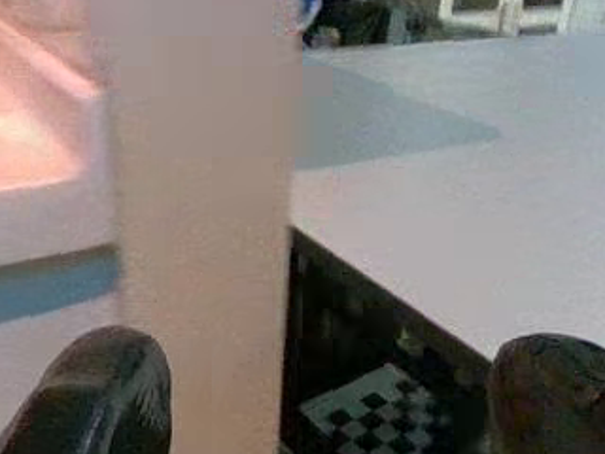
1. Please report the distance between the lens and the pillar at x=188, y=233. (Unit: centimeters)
37.3
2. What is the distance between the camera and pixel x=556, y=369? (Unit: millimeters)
89
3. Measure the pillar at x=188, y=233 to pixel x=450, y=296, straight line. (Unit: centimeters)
14.8
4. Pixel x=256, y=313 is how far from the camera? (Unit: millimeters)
414
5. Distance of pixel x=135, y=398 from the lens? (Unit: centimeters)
8.3
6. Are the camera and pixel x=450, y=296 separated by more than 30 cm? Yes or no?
yes
